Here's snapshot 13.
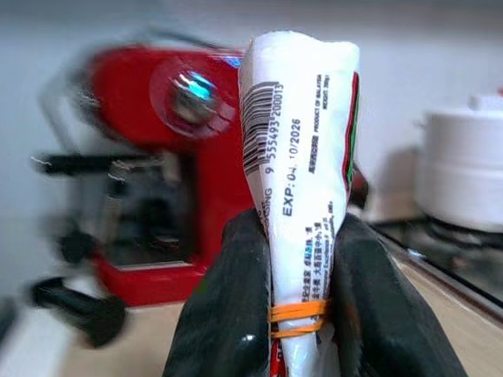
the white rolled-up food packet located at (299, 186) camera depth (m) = 0.07
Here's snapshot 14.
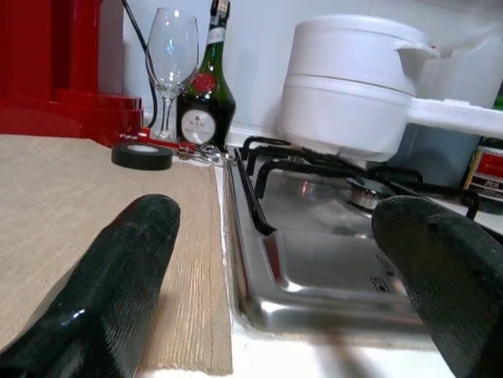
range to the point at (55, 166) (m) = 0.28
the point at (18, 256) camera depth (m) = 0.14
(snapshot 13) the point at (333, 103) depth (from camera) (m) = 0.08
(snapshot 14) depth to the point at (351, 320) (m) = 0.14
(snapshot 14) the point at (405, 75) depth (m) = 0.39
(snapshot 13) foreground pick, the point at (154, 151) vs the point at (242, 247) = point at (242, 247)
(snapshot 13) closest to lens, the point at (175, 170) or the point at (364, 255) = point at (364, 255)
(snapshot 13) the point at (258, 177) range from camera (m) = 0.08
